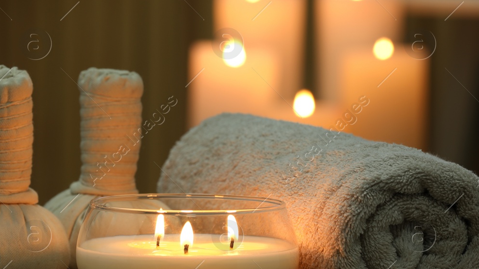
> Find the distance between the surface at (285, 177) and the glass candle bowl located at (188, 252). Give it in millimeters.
roughly 149 millimeters
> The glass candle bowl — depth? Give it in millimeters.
roughly 829 millimeters
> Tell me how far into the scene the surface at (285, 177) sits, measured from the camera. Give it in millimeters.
roughly 941 millimeters
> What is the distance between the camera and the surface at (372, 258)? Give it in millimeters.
roughly 848 millimeters
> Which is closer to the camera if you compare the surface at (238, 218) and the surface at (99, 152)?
the surface at (238, 218)
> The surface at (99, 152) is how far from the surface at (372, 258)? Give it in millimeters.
roughly 254 millimeters
